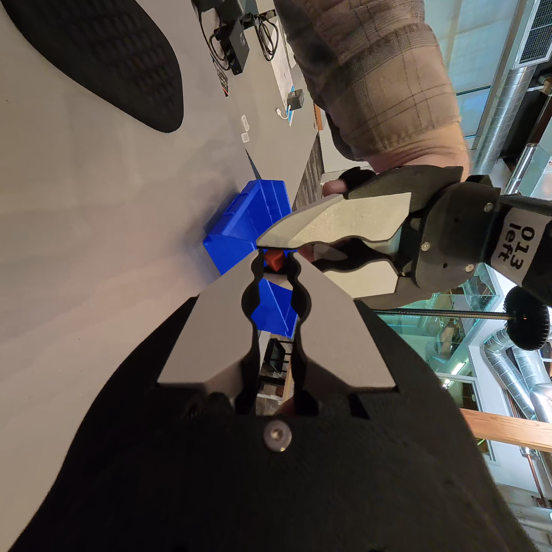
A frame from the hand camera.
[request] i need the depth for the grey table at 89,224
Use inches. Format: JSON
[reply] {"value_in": 9.4}
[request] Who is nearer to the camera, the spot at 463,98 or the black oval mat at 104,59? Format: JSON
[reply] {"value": "black oval mat at 104,59"}
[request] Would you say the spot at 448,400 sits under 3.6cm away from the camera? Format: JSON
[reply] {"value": false}
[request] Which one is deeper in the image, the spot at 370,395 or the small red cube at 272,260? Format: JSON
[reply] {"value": "small red cube at 272,260"}
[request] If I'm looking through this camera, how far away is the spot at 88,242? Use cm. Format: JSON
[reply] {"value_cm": 23.8}
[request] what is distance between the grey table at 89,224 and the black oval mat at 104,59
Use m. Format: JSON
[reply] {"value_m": 0.169}
